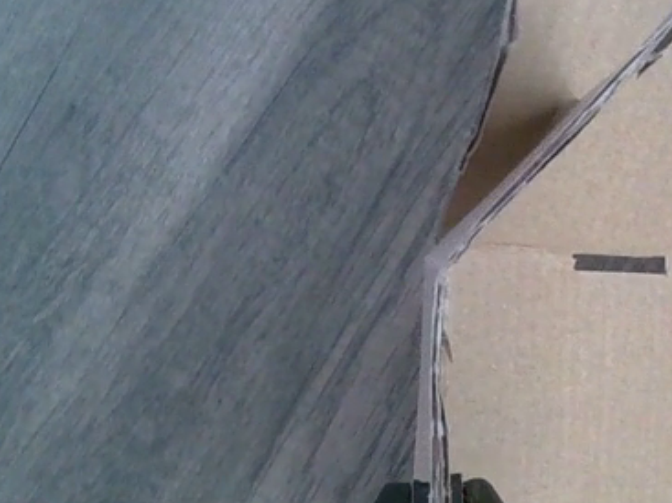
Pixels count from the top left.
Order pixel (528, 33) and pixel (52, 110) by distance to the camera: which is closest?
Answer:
pixel (528, 33)
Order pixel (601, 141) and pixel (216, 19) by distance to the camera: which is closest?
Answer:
pixel (601, 141)
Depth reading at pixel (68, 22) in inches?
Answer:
10.7
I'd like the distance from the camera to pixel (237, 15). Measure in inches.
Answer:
10.0
